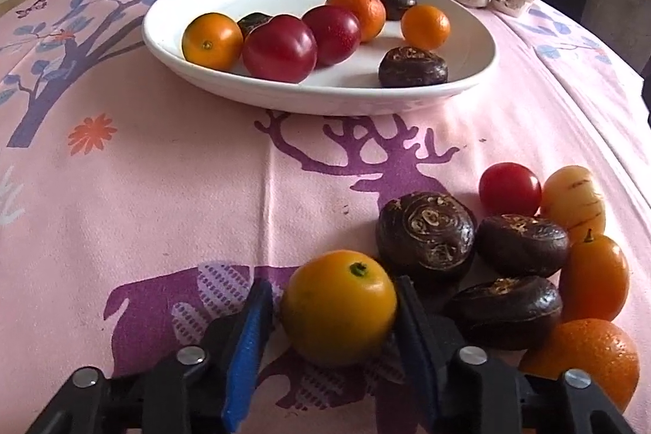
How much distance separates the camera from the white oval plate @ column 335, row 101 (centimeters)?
Approx. 15.9 centimeters
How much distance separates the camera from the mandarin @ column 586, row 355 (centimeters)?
Approx. 8.0 centimeters
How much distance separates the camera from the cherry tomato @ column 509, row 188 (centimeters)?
Approx. 15.1 centimeters
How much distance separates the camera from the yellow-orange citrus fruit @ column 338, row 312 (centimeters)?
Approx. 9.9 centimeters
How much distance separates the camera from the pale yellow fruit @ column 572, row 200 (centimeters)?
Approx. 13.3 centimeters
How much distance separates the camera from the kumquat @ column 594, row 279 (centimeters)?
Approx. 11.2 centimeters
